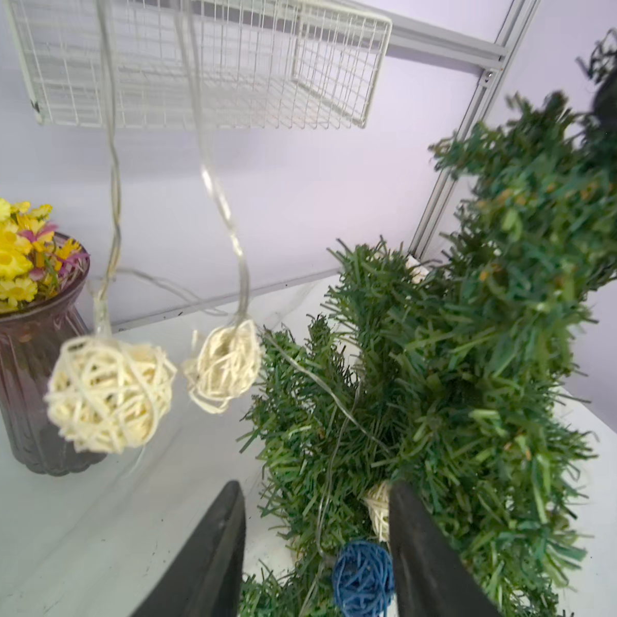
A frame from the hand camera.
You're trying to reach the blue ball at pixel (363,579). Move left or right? right
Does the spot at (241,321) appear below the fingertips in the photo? no
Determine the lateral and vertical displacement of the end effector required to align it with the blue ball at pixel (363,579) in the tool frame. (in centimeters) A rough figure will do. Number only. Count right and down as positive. [2, 10]
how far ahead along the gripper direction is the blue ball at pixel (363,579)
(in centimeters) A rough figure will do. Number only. 3
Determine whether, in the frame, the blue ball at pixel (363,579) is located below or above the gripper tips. below
